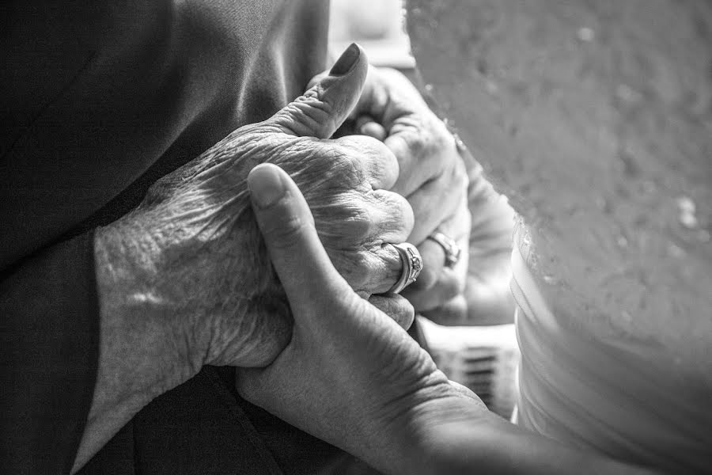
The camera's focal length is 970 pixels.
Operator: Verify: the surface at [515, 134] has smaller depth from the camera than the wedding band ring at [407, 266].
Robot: Yes.
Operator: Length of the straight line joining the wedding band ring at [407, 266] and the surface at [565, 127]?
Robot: Around 11.5 cm.
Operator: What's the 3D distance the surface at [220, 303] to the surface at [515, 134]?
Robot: Around 11.0 cm.
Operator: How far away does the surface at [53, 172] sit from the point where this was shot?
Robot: Around 31.6 cm.
